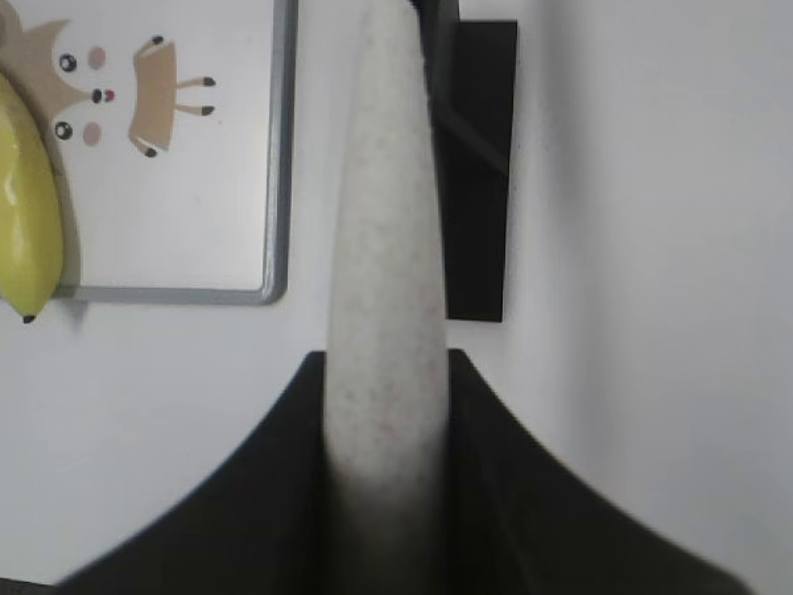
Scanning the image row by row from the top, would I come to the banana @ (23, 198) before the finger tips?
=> yes
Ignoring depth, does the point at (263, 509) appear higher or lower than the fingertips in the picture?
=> lower
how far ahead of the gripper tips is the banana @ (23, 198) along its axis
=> 22.4 cm
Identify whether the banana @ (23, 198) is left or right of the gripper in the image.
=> left
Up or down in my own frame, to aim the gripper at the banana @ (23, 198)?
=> down
